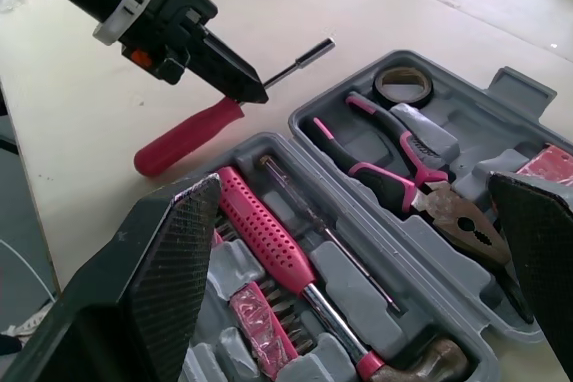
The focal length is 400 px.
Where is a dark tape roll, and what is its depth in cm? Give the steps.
Pixel: (416, 97)
Endpoints: (373, 88), (432, 88)
Apparent size = 432 − 373 = 59 px
Physical size ≈ 4.3 cm
Depth = focal length × physical size / apparent size = 400 × 4.3 / 59 = 29.2 cm
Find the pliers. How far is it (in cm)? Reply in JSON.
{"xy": [458, 220], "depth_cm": 21.6}
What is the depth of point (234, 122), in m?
0.312
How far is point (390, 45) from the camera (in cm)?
34.3
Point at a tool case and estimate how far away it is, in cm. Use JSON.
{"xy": [447, 297], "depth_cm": 18.9}
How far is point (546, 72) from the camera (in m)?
0.296
